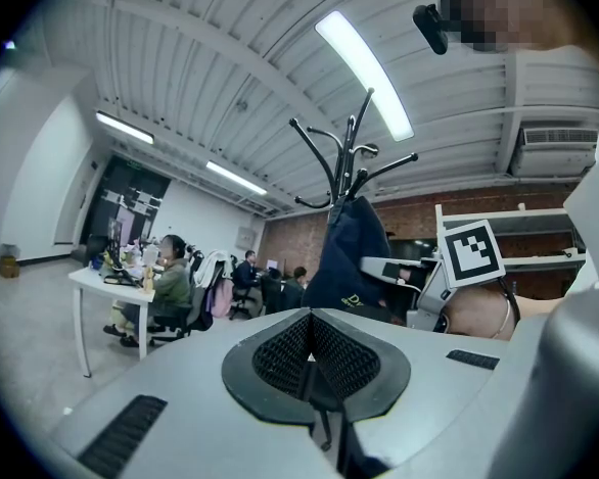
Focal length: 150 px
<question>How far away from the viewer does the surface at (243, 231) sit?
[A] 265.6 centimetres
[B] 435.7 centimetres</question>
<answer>[B] 435.7 centimetres</answer>
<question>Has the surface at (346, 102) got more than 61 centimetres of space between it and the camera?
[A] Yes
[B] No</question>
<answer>[A] Yes</answer>
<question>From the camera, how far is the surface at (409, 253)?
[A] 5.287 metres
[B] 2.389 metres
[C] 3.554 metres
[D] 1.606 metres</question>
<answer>[D] 1.606 metres</answer>
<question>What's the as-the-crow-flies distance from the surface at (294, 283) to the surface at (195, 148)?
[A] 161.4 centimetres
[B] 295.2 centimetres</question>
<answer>[B] 295.2 centimetres</answer>
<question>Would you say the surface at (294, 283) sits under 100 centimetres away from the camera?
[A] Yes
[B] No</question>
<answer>[B] No</answer>
